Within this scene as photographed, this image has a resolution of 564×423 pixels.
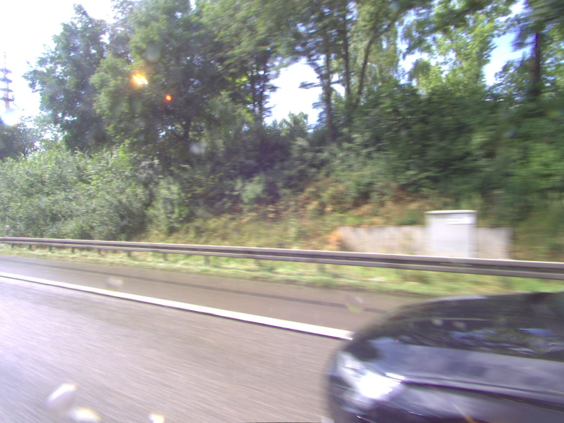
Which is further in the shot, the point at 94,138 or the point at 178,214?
the point at 94,138

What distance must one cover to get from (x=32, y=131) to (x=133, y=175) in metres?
30.7

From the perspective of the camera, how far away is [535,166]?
33.2 feet

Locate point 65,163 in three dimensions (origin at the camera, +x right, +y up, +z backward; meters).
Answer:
(-14.54, 3.10, -23.35)

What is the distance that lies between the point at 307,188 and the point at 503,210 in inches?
293

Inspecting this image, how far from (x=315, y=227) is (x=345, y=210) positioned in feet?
5.28

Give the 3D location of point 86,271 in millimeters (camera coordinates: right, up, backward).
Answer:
(-5863, -1748, -10353)

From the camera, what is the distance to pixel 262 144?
18.0 meters

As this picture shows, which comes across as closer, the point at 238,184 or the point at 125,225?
the point at 238,184

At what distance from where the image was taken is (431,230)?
9030 millimetres

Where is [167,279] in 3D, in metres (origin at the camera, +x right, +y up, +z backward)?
(-3.01, -1.71, -9.12)

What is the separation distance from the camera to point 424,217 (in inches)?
445

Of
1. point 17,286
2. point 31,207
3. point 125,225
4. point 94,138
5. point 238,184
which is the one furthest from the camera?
point 94,138

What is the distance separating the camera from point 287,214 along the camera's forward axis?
1468 centimetres

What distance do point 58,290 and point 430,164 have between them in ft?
38.6

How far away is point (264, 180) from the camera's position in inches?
615

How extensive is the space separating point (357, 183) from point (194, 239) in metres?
7.29

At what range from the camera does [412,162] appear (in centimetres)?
1261

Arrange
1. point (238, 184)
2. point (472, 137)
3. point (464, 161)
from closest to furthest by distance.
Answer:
point (464, 161), point (472, 137), point (238, 184)

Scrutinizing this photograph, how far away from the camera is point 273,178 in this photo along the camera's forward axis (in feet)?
53.1

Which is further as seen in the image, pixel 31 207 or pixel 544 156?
pixel 31 207

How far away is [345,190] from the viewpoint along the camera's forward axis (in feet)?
44.5

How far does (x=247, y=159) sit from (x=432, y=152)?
30.6 feet
